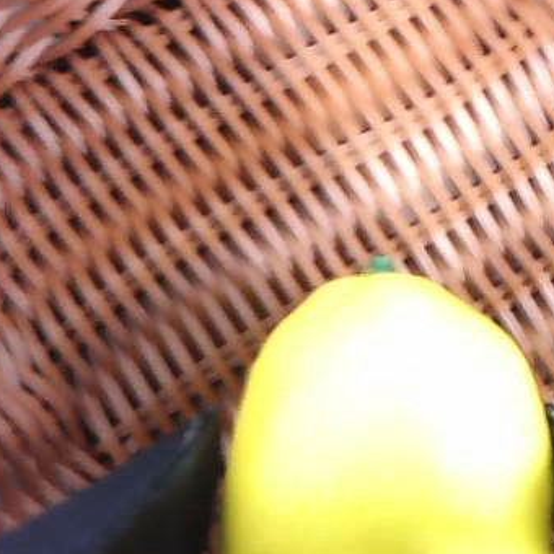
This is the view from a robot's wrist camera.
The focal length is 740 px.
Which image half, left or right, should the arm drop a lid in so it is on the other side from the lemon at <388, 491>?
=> Left
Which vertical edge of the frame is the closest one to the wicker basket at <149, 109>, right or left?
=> Left
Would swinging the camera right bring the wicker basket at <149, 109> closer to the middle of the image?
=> No
